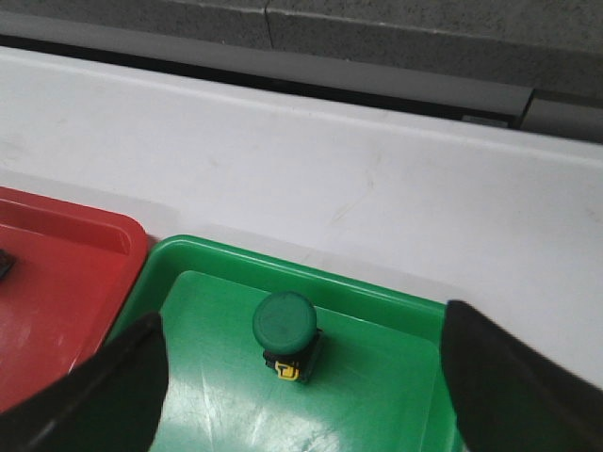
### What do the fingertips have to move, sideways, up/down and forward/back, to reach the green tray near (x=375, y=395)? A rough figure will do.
Travel 5cm right, 16cm down and 16cm forward.

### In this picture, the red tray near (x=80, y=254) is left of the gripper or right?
My answer: left.

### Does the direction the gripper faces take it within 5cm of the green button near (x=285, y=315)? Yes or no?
no

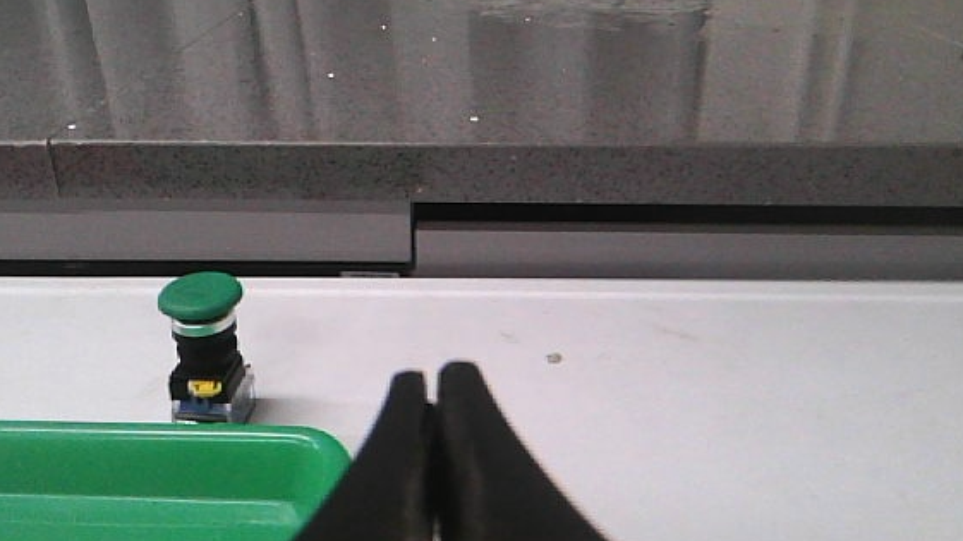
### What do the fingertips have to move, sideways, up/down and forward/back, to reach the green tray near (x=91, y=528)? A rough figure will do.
Travel 15cm left, 19cm down and 19cm forward.

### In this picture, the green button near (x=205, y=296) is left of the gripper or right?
My answer: left.

